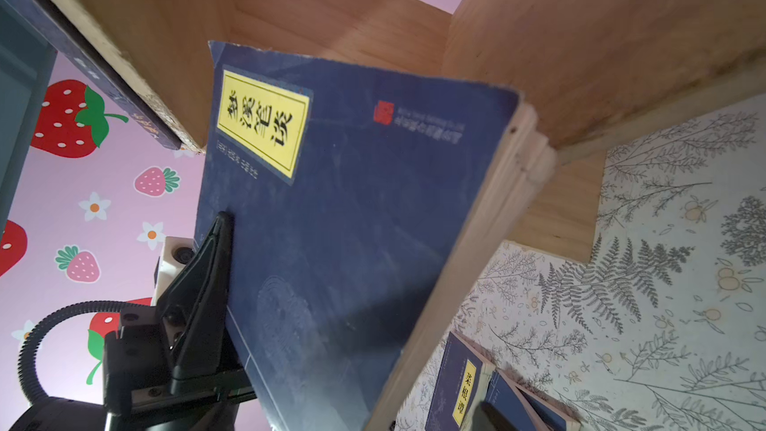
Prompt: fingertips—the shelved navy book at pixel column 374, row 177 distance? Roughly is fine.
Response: Approx. 3 inches

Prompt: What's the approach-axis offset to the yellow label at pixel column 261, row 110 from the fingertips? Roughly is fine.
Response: Approx. 3 inches

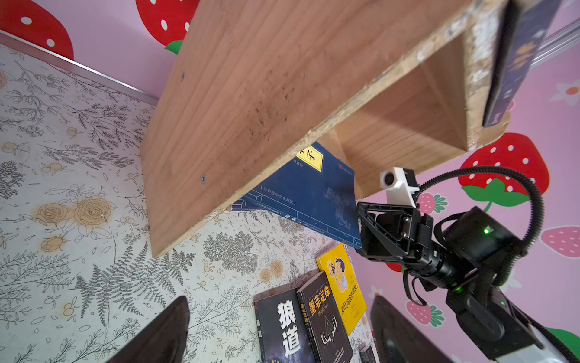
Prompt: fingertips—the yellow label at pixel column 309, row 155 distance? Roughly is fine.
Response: Approx. 9 inches

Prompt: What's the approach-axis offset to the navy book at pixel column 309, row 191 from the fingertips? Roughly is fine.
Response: Approx. 7 inches

